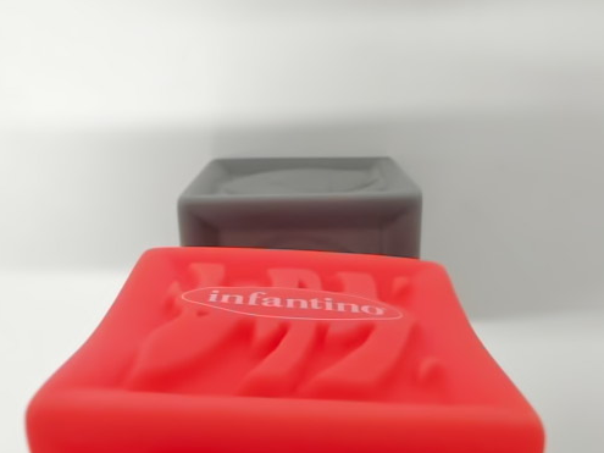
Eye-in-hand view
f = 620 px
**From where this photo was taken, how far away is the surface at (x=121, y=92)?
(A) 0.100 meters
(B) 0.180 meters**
(B)

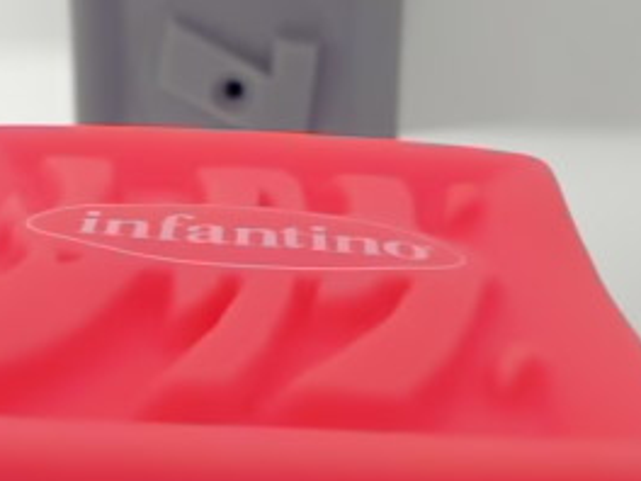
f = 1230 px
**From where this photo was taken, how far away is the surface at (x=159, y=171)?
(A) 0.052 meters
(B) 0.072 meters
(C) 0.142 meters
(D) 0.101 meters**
(D)

